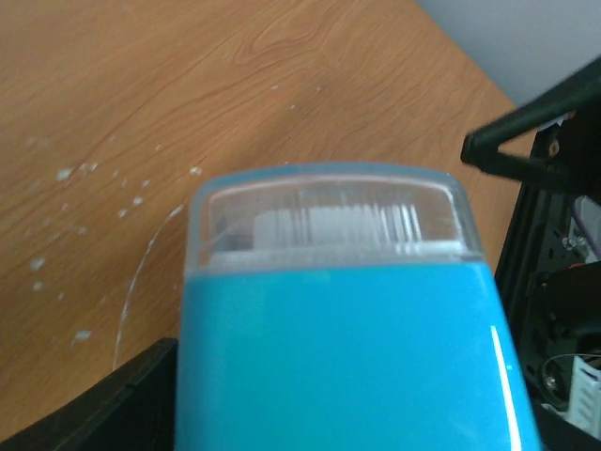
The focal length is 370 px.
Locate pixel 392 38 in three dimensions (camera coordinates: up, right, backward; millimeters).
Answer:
(226, 115, -438)

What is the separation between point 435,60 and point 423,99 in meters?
0.084

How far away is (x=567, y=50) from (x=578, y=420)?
44.4 cm

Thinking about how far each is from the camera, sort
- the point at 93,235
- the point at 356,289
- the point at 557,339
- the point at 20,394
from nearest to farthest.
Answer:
the point at 356,289
the point at 20,394
the point at 93,235
the point at 557,339

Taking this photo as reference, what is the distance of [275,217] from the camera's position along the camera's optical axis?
0.226ft

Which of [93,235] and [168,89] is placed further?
[168,89]

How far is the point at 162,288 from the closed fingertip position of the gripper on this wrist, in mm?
152

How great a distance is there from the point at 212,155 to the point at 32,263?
0.131 metres

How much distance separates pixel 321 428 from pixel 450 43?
1.849 ft

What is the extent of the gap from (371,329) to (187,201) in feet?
0.691

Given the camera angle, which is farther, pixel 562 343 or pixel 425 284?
pixel 562 343

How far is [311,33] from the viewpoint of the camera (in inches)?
14.67

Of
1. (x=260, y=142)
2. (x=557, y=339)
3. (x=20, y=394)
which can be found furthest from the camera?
(x=557, y=339)

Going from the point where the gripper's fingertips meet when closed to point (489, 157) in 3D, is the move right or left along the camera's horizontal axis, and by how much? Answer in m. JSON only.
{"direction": "right", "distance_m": 0.087}

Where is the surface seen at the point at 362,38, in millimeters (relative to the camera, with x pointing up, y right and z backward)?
(212, 73, -410)

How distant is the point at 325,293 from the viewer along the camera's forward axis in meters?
0.062

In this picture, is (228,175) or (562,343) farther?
(562,343)

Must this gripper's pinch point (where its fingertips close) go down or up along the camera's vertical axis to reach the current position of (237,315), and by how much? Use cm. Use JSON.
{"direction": "up", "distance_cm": 2.0}

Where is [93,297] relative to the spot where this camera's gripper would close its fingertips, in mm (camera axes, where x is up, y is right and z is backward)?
(-5, -116, -109)

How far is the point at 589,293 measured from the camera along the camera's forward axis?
32.5cm

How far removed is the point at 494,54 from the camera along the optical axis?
521 millimetres

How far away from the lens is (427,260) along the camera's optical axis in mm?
64

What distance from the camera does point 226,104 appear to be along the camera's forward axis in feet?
0.961

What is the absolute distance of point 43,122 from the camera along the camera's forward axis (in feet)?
0.740

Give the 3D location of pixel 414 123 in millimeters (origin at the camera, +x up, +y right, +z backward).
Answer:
(111, 127, -396)

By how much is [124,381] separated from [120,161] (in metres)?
0.204

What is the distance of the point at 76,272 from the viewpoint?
20.5 centimetres
